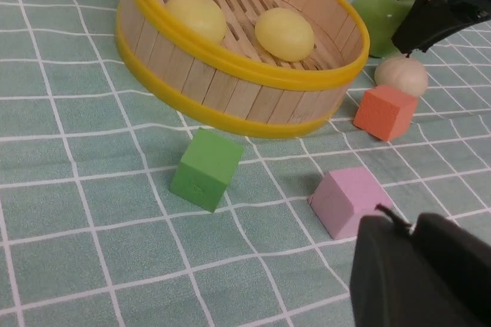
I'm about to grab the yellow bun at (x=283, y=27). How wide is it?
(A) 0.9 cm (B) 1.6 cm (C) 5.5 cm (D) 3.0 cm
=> C
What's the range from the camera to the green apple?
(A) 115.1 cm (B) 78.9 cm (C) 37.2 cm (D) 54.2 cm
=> D
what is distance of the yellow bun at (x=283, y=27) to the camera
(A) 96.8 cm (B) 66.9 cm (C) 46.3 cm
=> C
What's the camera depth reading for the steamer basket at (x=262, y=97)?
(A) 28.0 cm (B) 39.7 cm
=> B
